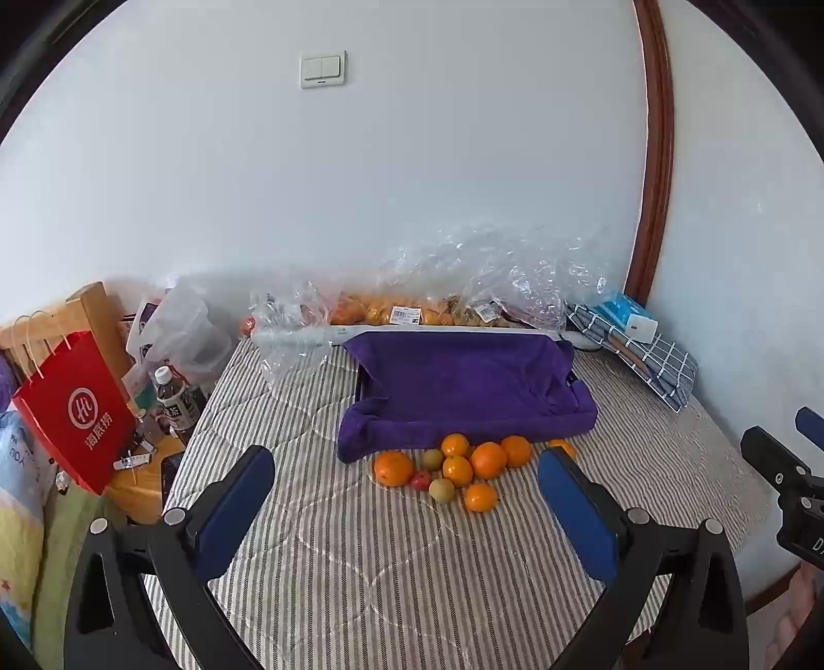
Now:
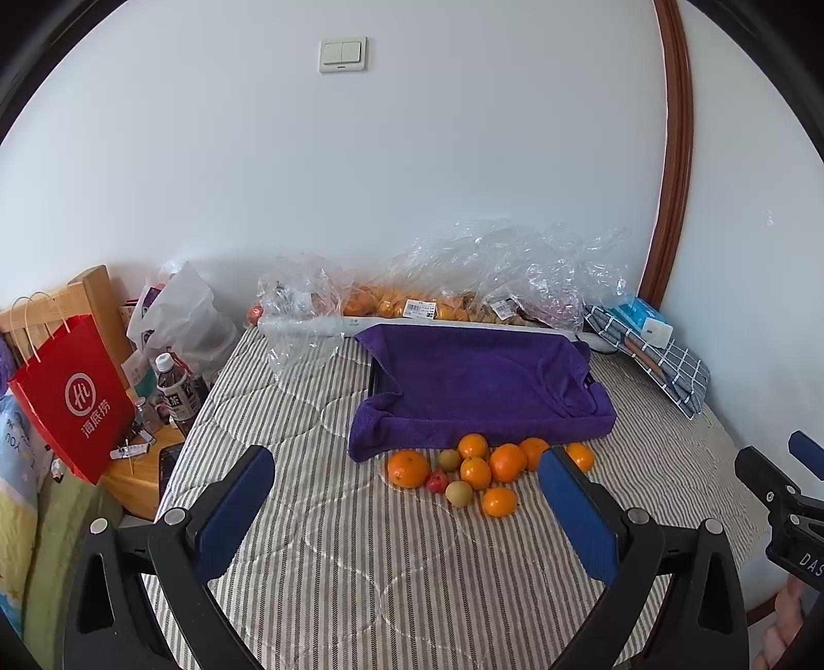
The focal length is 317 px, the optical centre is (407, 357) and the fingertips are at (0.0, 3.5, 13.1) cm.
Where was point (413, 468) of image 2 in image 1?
[398, 468]
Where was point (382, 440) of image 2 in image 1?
[370, 443]
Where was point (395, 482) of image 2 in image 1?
[381, 481]
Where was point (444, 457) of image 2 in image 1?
[428, 457]
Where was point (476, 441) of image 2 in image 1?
[458, 440]
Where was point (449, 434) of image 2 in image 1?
[434, 435]
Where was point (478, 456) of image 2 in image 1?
[460, 454]
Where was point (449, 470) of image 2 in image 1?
[433, 469]
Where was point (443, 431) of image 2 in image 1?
[428, 432]
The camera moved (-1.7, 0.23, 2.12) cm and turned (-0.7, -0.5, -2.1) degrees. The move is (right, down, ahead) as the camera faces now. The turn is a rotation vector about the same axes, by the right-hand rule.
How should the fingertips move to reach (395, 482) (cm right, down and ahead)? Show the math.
In image 1: (381, 481)
Lens distortion: small
Without the rotation = (381, 481) rotated by (0.7, 0.5, 2.1) degrees = (379, 475)
Shift in x = 379 − 395 = -16 px
Pixels from centre = 379 − 407 = -28 px
Depth = (focal length × move right − pixels from centre × move ahead) ÷ shift = (317 × (-1.7) − (-28) × 2.12) ÷ (-16) = (-538.9 − (-59.36)) ÷ (-16) = -479.54 ÷ (-16) = 30.0 cm
Right of the camera ≈ -1.2 cm
Down from the camera ≈ 12.5 cm
From the fingertips = (right, down, depth) − fingertips = (-1.2, 12.5, 30.0) − (0.0, 3.5, 13.1) = (-1.2, 9.0, 16.9) cm
Is that point where the fingertips would close? no
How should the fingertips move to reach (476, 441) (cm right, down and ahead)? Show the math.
In image 1: (458, 440)
Lens distortion: too large to triangulate
Depth ≈ 32.9 cm
Right of the camera ≈ 7.5 cm
Down from the camera ≈ 9.1 cm
From the fingertips = (right, down, depth) − fingertips = (7.5, 9.1, 32.9) − (0.0, 3.5, 13.1) = (7.5, 5.6, 19.8) cm
Is that point where the fingertips would close? no
